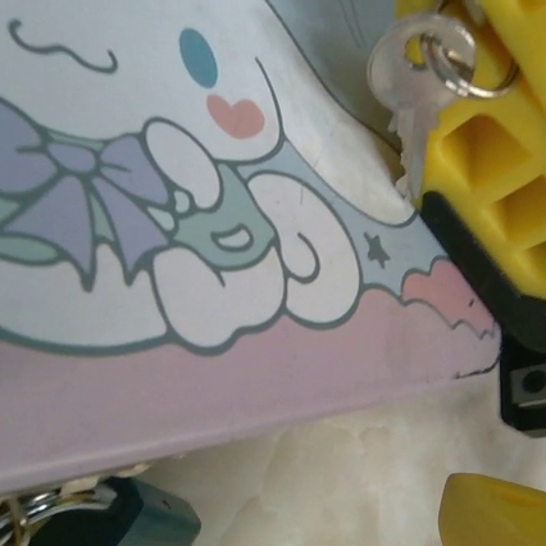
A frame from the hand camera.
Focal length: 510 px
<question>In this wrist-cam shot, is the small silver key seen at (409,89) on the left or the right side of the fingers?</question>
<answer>Right</answer>
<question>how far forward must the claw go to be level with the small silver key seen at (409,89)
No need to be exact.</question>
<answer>Around 1 centimeter</answer>
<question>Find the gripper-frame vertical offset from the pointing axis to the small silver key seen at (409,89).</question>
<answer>69 mm up</answer>
